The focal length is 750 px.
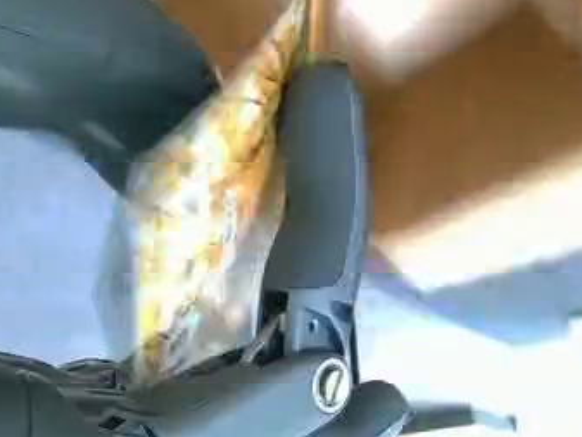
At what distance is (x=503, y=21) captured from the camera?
0.204 meters

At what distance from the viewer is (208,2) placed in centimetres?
22.6

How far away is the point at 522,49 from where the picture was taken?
0.197m

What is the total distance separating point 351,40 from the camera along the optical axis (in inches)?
9.18

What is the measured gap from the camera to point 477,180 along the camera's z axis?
0.194m

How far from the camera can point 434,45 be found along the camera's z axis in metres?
0.219

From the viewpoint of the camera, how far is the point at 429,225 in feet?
0.663
